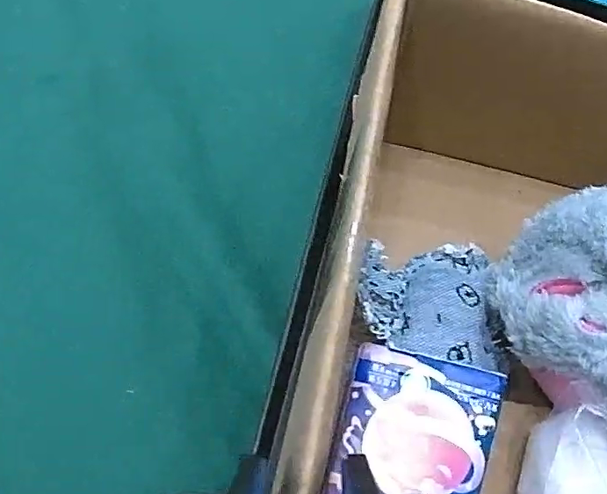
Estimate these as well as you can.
(1) Checking: how far is the spot at pixel 245,289 from the spot at pixel 454,475, in cm? Reply in plain English.
Solution: The spot at pixel 245,289 and the spot at pixel 454,475 are 11.3 cm apart.
(2) how far between the spot at pixel 224,150 and the spot at pixel 171,380
Answer in cm. Reply in plain English.
Solution: The distance separating the spot at pixel 224,150 and the spot at pixel 171,380 is roughly 10.8 cm.
(3) Which one is less deep in the scene, the spot at pixel 112,185 or the spot at pixel 454,475? Reply in plain English.
Solution: Depth-wise, of the spot at pixel 112,185 and the spot at pixel 454,475, the nearer is the spot at pixel 454,475.
(4) Do you think the spot at pixel 224,150 or the spot at pixel 171,380 is closer to the camera? Reply in plain English.
Solution: Comparing the spot at pixel 224,150 with the spot at pixel 171,380, the nearer to the camera is the spot at pixel 171,380.
(5) What's the range from the camera to the spot at pixel 245,289, in cm? Reply in plain English.
Solution: The spot at pixel 245,289 is at a depth of 25.7 cm.
